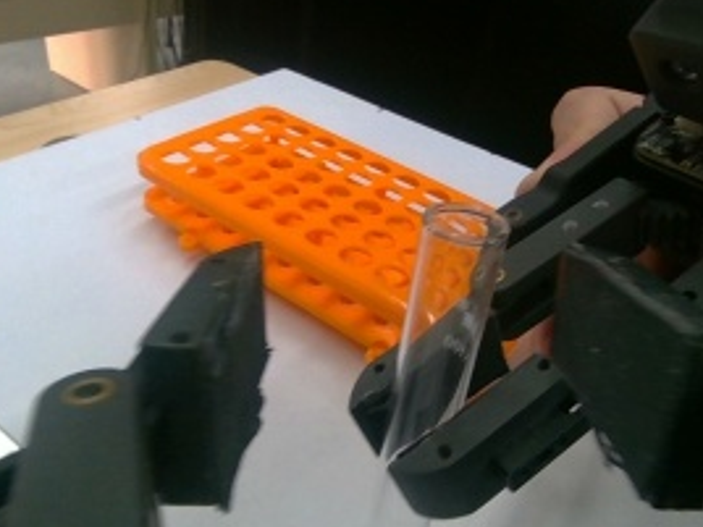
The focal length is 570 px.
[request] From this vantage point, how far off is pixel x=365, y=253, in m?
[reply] about 0.299 m
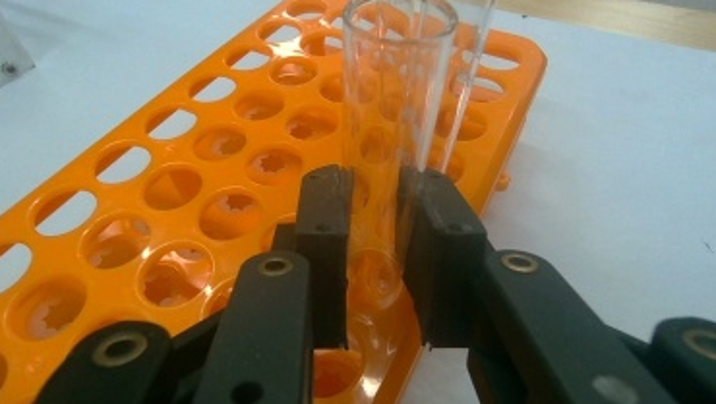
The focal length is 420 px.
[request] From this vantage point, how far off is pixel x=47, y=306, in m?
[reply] about 0.104 m
